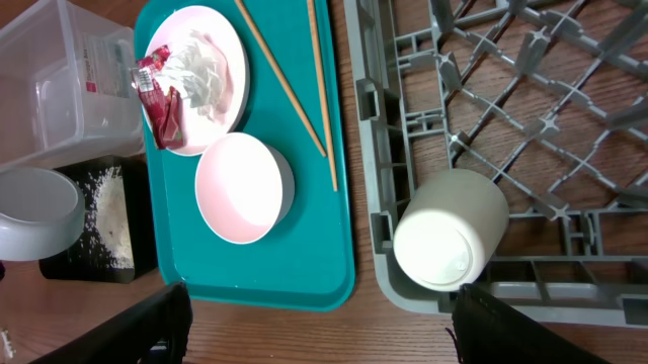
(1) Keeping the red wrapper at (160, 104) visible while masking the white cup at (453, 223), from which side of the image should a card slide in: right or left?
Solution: right
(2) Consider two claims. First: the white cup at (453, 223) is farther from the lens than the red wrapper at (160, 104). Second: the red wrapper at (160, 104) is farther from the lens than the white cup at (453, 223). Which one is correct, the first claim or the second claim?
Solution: the second claim
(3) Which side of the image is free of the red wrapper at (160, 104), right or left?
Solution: right
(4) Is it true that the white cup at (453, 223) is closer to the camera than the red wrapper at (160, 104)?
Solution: yes
